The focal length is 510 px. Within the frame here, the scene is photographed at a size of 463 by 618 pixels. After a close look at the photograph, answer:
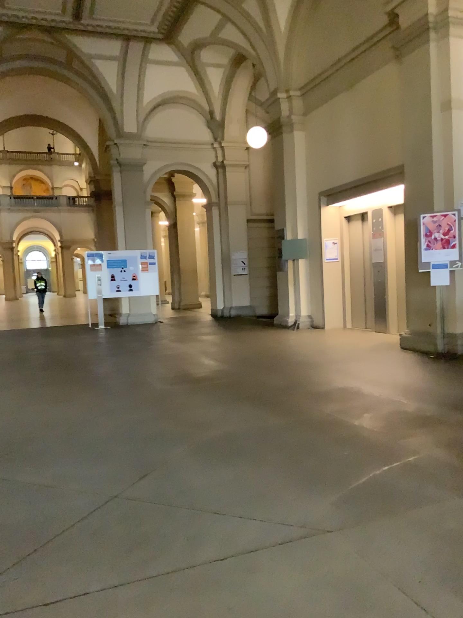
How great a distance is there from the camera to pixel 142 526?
2.34m

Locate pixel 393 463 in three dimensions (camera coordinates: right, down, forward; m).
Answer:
(0.93, 0.92, 2.93)

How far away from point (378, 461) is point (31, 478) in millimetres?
2028

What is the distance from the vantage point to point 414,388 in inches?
183

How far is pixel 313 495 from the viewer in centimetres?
259

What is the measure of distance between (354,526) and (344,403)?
6.89 feet

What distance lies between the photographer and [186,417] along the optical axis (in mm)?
4137

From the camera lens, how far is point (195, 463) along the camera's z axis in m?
3.11

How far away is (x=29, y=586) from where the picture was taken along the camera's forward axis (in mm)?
1918

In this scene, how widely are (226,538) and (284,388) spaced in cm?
280

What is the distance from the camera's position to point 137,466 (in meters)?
3.11

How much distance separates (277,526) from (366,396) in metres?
2.43

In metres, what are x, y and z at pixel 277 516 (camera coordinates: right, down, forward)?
(0.22, 1.00, 2.38)

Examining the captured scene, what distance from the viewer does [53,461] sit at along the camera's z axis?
10.7ft

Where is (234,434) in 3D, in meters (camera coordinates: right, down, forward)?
(0.02, 0.94, 3.65)

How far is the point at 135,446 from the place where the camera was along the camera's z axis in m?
3.47
